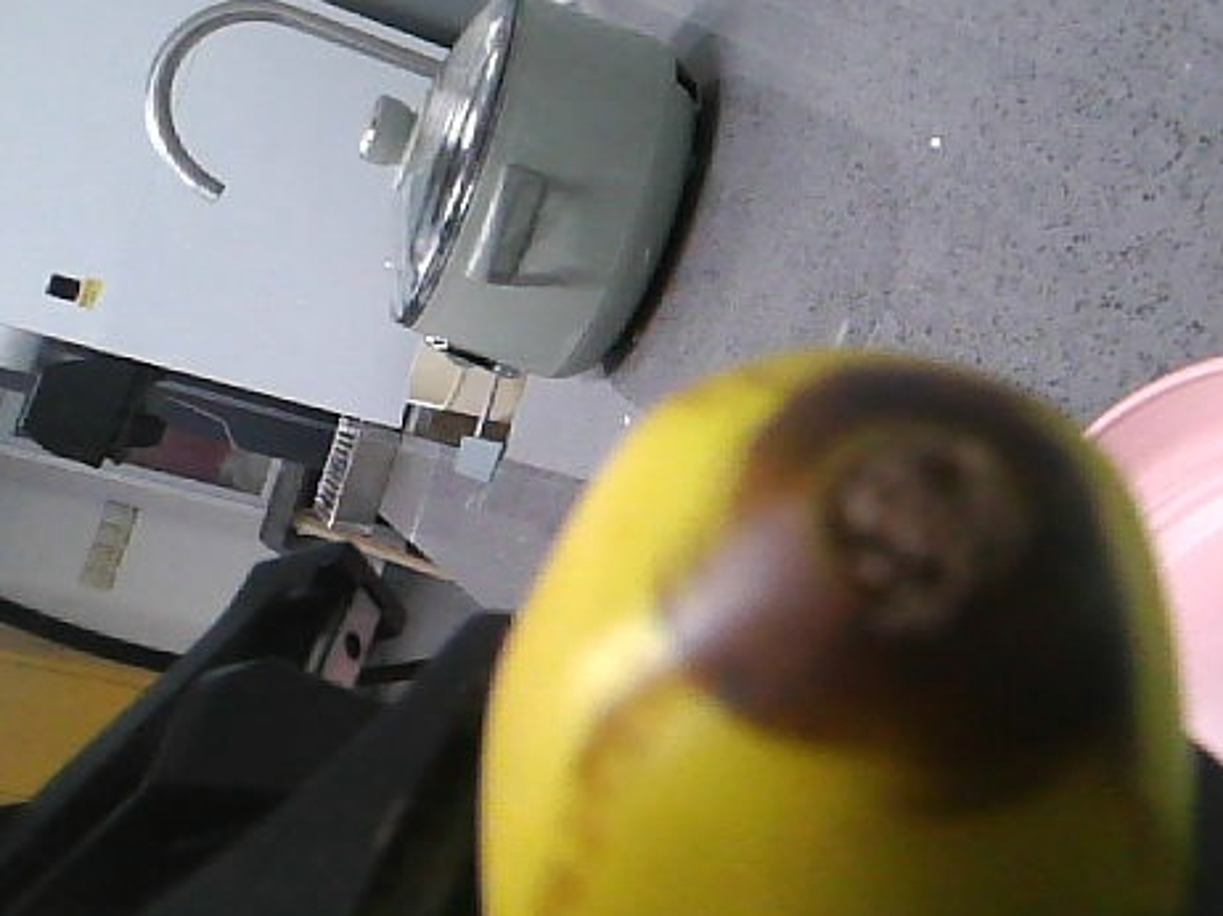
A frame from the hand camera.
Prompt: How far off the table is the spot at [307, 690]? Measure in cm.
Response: 21.1cm.

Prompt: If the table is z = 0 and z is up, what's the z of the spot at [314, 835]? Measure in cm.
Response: 22.2cm.

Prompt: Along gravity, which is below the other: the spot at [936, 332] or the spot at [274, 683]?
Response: The spot at [936, 332].

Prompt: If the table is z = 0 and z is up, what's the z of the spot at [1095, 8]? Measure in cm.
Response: 0.0cm.

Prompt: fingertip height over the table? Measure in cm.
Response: 18.2cm.

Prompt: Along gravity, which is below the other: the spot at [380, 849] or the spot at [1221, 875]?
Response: The spot at [1221, 875].

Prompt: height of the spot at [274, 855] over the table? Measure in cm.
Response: 22.4cm.

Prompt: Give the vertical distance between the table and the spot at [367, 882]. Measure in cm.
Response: 22.0cm.

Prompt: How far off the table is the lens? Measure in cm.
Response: 23.5cm.

